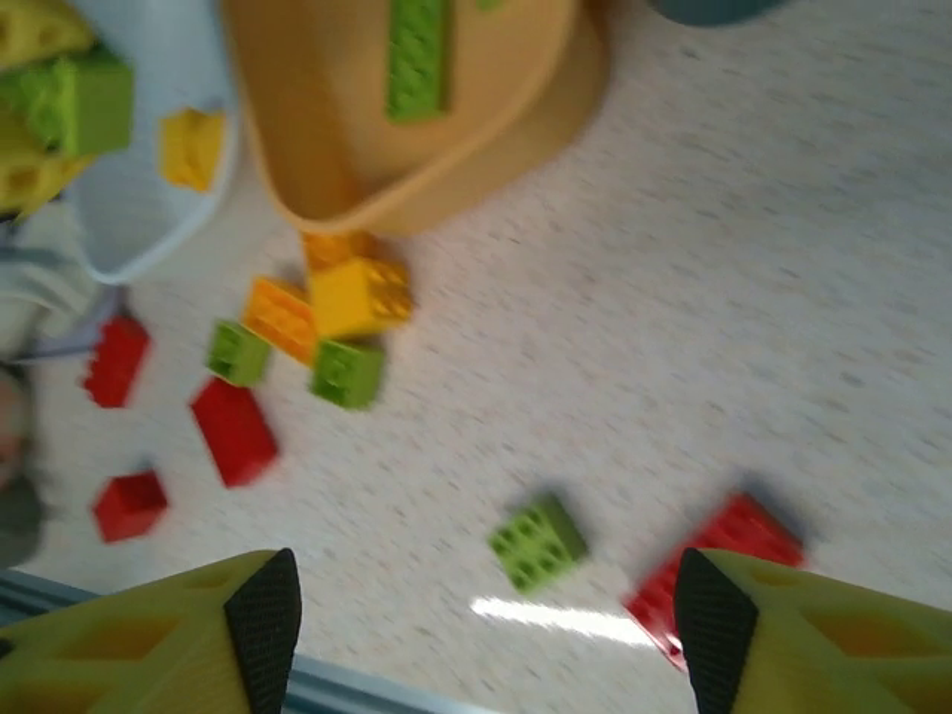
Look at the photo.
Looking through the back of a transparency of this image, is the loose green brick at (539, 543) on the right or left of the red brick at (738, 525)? Right.
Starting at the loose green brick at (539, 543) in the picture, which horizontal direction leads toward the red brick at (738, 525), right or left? Right.
